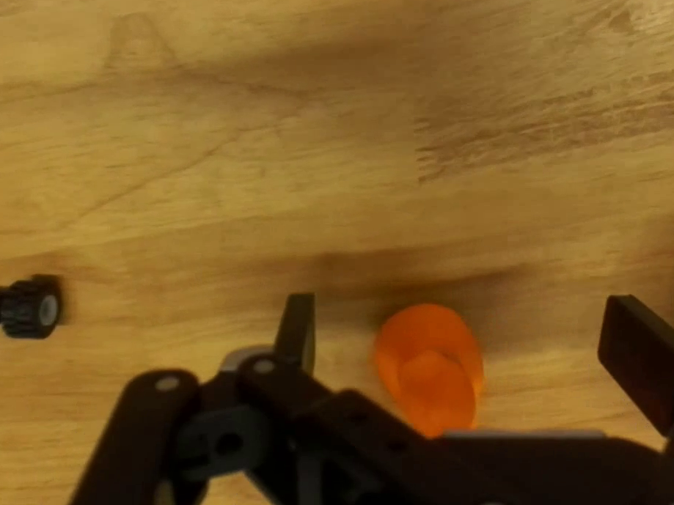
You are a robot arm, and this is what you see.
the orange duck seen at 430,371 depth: 16.2 cm.
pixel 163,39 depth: 17.6 cm.
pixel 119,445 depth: 9.1 cm.
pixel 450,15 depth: 17.0 cm.
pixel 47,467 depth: 23.2 cm.
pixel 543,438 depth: 9.4 cm.
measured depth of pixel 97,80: 18.1 cm.
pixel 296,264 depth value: 19.9 cm.
